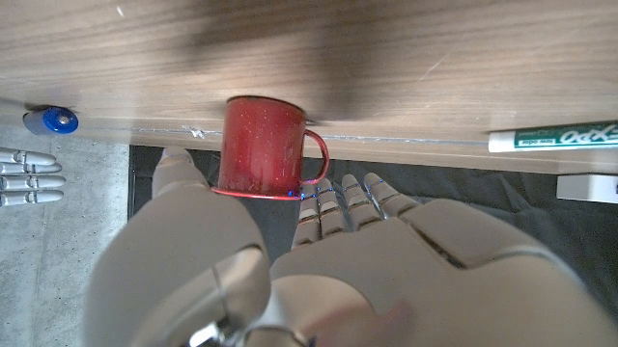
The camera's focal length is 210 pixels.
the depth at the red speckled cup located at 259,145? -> 0.17 m.
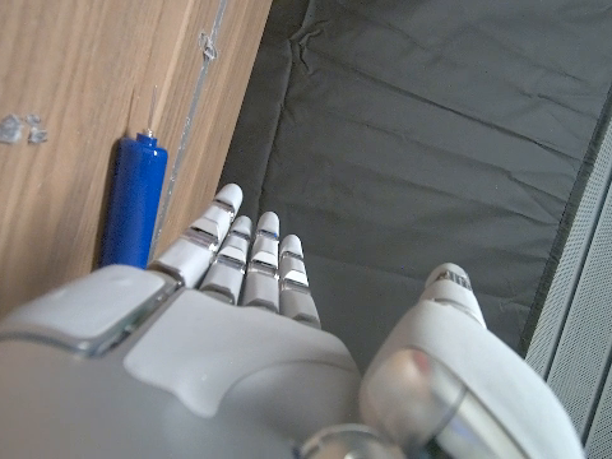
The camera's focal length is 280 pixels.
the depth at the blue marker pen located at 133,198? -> 0.22 m.
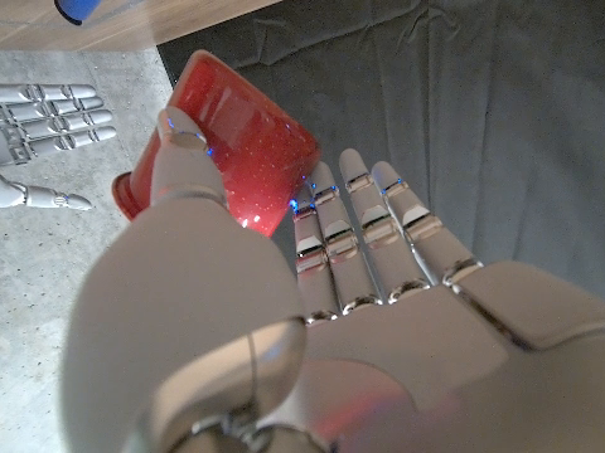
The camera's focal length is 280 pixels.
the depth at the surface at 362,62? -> 0.60 m.
